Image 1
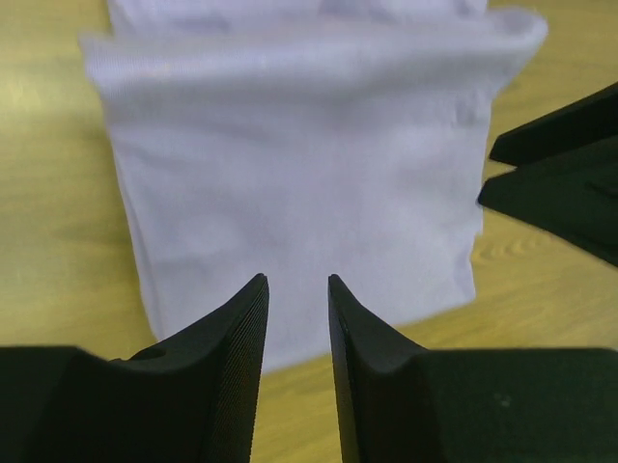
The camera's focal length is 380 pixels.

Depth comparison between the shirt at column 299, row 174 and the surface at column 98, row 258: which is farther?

Between the shirt at column 299, row 174 and the surface at column 98, row 258, the more distant from the lens is the shirt at column 299, row 174.

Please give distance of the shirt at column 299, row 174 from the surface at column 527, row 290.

The real-world distance between the shirt at column 299, row 174 and the surface at column 527, row 290 is approximately 26.5 centimetres.

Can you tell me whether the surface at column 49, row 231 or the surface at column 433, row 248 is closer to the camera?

Of the surface at column 49, row 231 and the surface at column 433, row 248, nearest the camera position is the surface at column 49, row 231.

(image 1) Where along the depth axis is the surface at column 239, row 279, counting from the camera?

As far as I can tell, the surface at column 239, row 279 is 23.1 centimetres from the camera.

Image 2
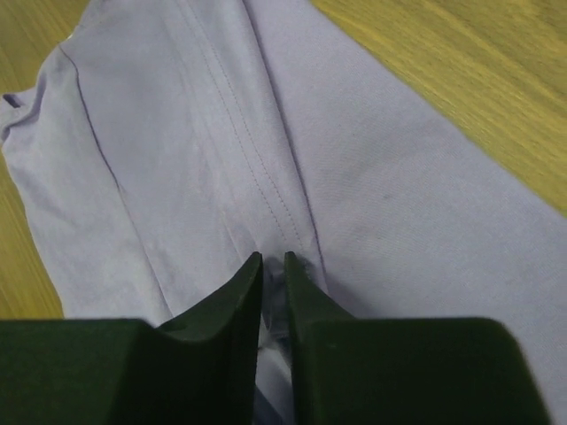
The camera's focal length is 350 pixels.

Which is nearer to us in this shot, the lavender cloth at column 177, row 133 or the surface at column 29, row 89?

Checking the lavender cloth at column 177, row 133 against the surface at column 29, row 89, the one with less depth is the lavender cloth at column 177, row 133.

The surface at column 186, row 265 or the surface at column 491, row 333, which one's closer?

Of the surface at column 491, row 333 and the surface at column 186, row 265, the one in front from the camera's view is the surface at column 491, row 333.

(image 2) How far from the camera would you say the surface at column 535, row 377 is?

The estimated depth of the surface at column 535, row 377 from the camera is 11.2 centimetres.

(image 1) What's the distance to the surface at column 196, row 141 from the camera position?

The surface at column 196, row 141 appears at a camera distance of 19.9 centimetres.

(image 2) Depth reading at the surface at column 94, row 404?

Looking through the camera, the surface at column 94, row 404 is about 3.0 centimetres away.

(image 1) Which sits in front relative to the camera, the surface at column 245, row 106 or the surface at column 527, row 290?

When the surface at column 245, row 106 and the surface at column 527, row 290 are compared by distance to the camera, the closer is the surface at column 245, row 106.

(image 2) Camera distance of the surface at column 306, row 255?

The range from the camera to the surface at column 306, row 255 is 15.0 centimetres.

